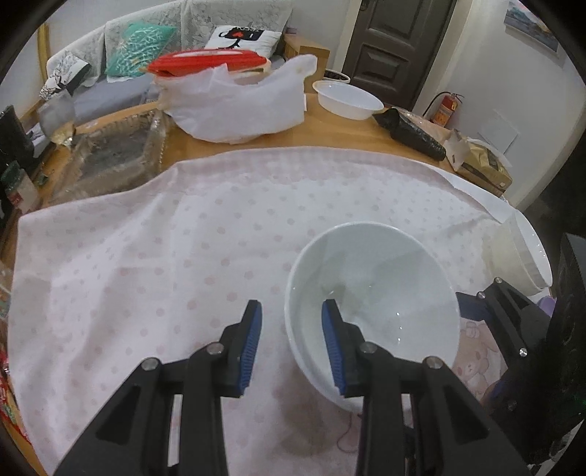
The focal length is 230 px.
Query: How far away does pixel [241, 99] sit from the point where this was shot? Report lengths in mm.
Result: The depth is 197mm.
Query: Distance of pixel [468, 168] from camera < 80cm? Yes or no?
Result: Yes.
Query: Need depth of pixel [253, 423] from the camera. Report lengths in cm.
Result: It's about 11.7cm away.
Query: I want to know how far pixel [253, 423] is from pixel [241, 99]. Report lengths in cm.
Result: Best guess: 29.1cm.
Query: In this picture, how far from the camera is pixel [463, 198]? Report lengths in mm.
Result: I'd say 293mm.
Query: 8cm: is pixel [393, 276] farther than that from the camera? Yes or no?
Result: Yes.
